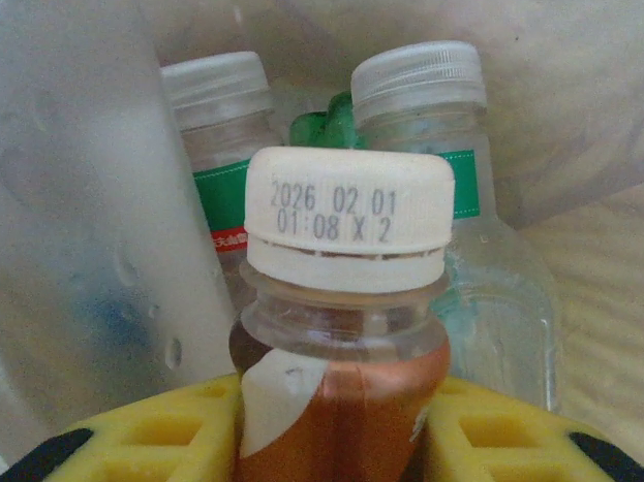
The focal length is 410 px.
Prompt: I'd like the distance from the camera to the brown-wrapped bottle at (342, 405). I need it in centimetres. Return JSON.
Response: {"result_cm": 5.8}

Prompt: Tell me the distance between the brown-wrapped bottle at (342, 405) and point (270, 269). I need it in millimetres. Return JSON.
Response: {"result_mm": 23}

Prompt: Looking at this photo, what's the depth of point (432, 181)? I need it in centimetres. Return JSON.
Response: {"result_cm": 6.2}

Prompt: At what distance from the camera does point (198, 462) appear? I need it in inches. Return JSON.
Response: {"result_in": 2.2}

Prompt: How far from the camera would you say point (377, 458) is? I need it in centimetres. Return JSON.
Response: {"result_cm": 6.2}

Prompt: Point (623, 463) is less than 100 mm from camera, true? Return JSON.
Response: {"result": true}

